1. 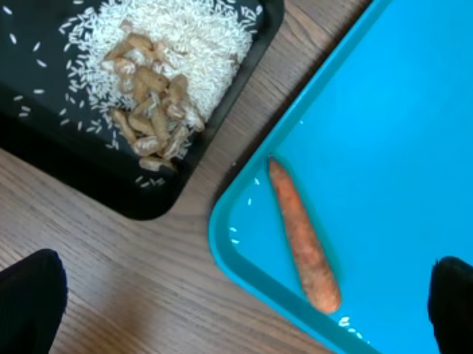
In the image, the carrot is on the right.
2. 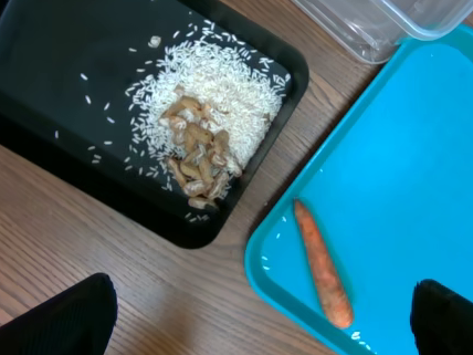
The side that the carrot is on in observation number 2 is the right.
